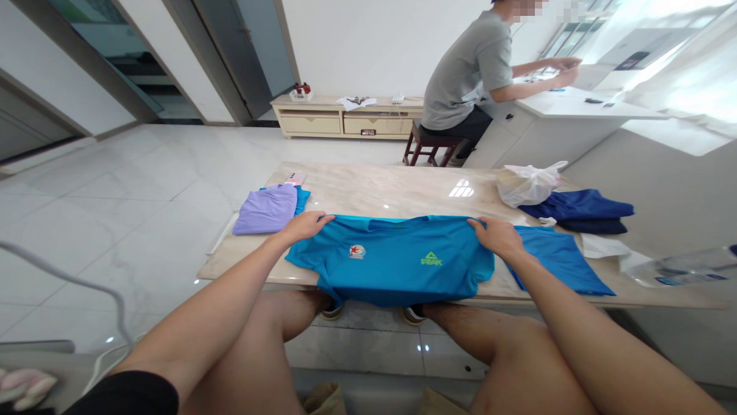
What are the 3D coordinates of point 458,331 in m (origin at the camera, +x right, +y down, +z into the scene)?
(0.196, 0.362, 0.427)

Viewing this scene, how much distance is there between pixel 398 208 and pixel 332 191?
0.907ft

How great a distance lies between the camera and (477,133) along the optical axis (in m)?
1.204

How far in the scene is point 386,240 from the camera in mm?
540

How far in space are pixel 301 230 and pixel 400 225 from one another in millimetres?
265

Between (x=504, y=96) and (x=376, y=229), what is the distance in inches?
41.78

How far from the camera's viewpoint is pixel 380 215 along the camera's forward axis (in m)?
0.669

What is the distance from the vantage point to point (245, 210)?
2.025 feet

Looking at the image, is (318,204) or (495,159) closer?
(318,204)

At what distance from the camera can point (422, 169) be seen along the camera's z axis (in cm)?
94.0

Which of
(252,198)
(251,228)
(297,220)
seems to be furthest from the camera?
(252,198)

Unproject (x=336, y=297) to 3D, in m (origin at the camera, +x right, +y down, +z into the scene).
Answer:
(-0.091, 0.336, 0.526)

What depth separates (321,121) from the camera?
1.845m

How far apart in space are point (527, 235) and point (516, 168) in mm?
287

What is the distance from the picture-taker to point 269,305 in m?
0.321

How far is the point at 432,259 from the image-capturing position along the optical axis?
50.8 cm

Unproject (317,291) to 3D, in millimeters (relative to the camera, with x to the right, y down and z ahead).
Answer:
(-145, 315, 528)

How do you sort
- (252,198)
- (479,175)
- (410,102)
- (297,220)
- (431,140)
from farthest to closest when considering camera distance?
(410,102) > (431,140) > (479,175) > (252,198) > (297,220)

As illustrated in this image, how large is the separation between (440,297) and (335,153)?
1807mm

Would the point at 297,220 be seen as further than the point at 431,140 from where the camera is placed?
No

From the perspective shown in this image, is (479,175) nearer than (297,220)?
No

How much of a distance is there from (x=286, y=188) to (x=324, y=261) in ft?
1.271

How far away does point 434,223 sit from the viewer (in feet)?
1.727
